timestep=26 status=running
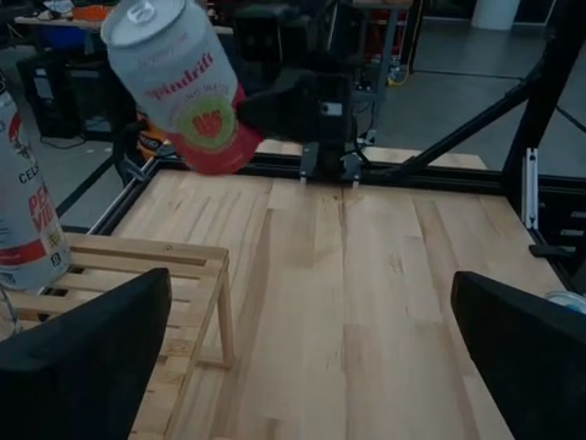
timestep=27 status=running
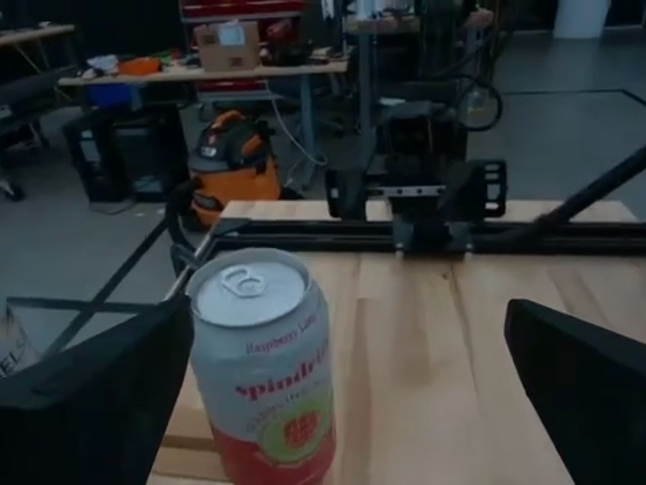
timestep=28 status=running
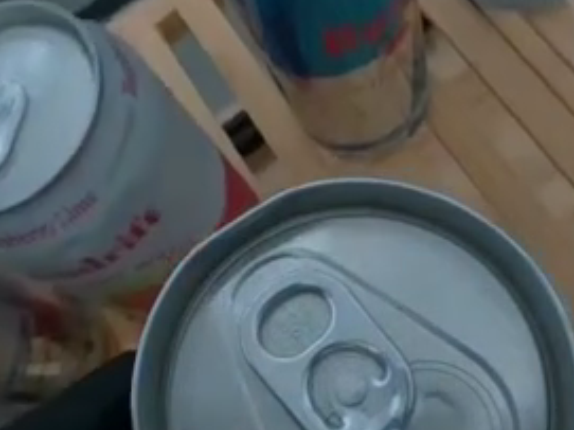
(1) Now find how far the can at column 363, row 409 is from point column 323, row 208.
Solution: 2.7 cm.
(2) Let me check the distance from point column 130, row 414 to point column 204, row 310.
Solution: 1.6 cm.
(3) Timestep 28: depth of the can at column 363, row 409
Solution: 7.6 cm.
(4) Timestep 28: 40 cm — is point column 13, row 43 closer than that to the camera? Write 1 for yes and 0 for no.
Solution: 1
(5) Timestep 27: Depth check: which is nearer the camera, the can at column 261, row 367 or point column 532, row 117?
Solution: The can at column 261, row 367.
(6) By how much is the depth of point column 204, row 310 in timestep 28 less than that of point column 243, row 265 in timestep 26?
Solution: 52.3 cm.
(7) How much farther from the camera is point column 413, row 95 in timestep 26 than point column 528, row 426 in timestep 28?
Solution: 395.5 cm.
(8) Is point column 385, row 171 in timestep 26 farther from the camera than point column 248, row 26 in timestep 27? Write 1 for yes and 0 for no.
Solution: 0
